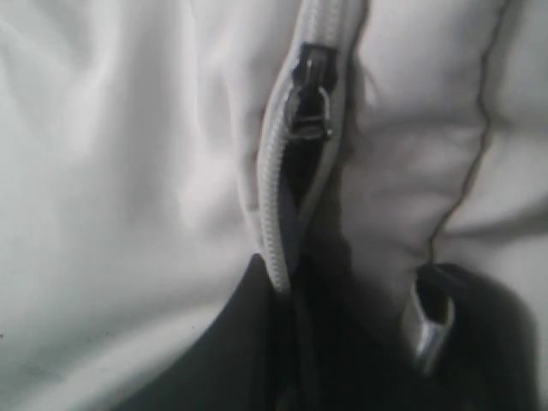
Camera-to-point at (491, 145) range (centimetres)? Digits only.

9.8

Camera-to-point at (375, 170) range (centimetres)? Digits only.

10.8

I want to know how far the point at (394, 190) is from the camera. Report lengths in centimetres. Digits only.

10.7

I need to know: is the point at (166, 319) nearer the camera than the point at (248, 18) is? True or false?

false

Of the point at (156, 197) and the point at (249, 175), which one is farther from the camera?

point at (156, 197)

how far between the point at (156, 197) and the point at (249, 175)
Report lengths in centimetres. Digits only.

5.3

